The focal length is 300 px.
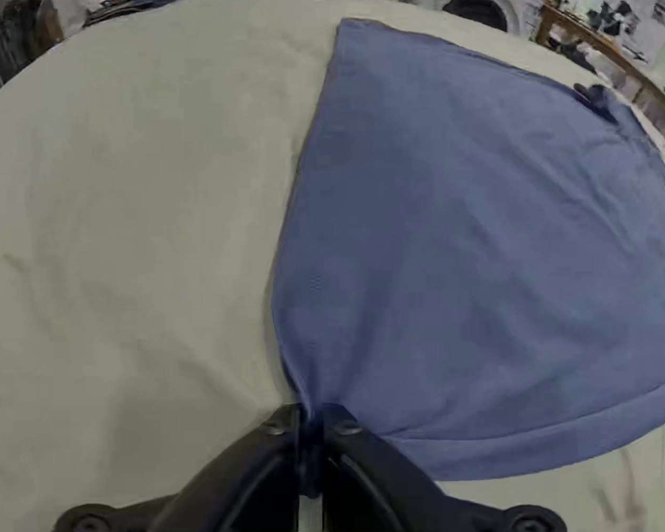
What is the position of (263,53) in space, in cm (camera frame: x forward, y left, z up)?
(26.7, 6.9, 23.0)

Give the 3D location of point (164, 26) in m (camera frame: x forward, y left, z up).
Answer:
(0.345, 0.268, 0.406)

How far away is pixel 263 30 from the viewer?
0.31m

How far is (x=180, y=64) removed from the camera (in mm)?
248

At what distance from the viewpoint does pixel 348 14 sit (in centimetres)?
38.9

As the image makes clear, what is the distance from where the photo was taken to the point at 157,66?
24.6cm

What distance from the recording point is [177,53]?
0.874 feet

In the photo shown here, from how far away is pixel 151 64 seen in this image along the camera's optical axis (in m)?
0.25

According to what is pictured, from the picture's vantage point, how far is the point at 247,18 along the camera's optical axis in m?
0.35

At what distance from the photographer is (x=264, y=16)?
0.36 m

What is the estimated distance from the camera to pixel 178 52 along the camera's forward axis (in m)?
0.27
